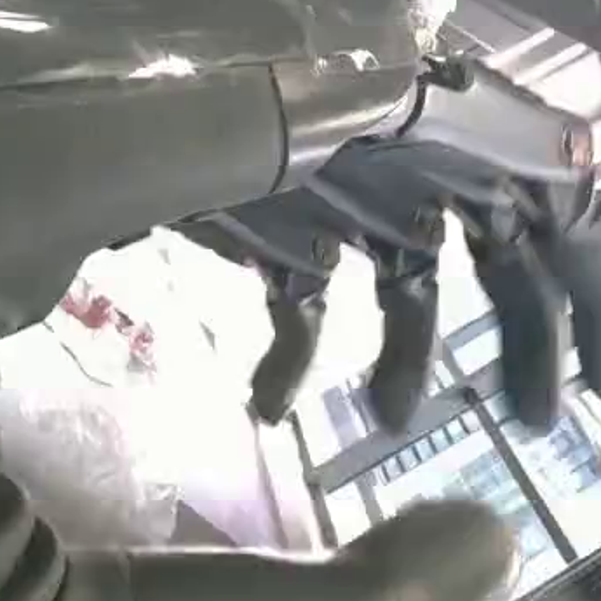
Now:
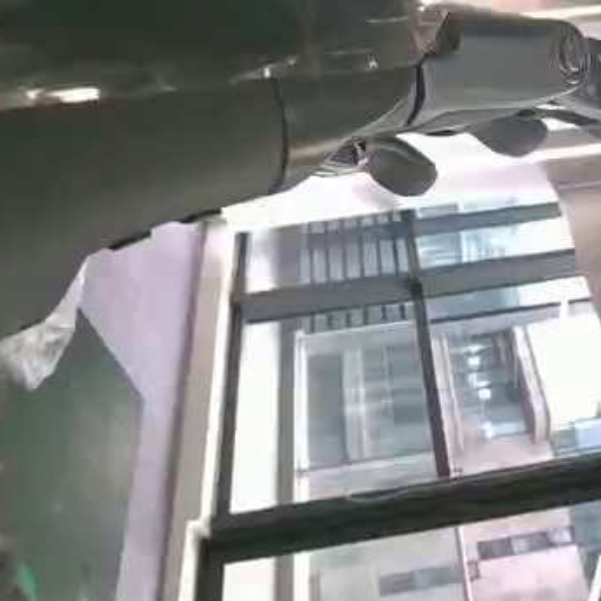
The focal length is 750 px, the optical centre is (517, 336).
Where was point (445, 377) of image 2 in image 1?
[534, 473]
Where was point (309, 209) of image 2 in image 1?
[342, 366]
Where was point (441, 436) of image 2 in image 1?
[556, 527]
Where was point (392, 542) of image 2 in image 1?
out of view
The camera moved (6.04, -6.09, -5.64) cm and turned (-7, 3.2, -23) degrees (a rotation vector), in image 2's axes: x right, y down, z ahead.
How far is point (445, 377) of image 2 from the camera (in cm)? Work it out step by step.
Match in image 1: (534, 473)
Lens distortion: small
Without the rotation = (534, 473) rotated by (7, -3.2, 23) degrees = (457, 370)
Disparity in x = 457 - 445 = 12 px
Pixels from centre = 457 - 517 = -60 px
Depth = (focal length · move right - pixels from centre · move ahead) / disparity = (750 · 6.04 - (-60) · (-5.64)) / 12 = (4530 - 338.4) / 12 = 4191.6 / 12 = 349.3 cm
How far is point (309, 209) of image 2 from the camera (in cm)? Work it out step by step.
Match in image 1: (342, 366)
Lens distortion: small
Without the rotation = (342, 366) rotated by (7, -3.2, 23) degrees = (317, 195)
Disparity in y = 195 - 209 = -14 px
Pixels from centre = 195 - 336 = -141 px
Depth = (focal length · move down - pixels from centre · move ahead) / disparity = (750 · (-6.09) - (-141) · (-5.64)) / (-14) = (-4567.5 - 795.24) / (-14) = -5362.74 / (-14) = 383.1 cm
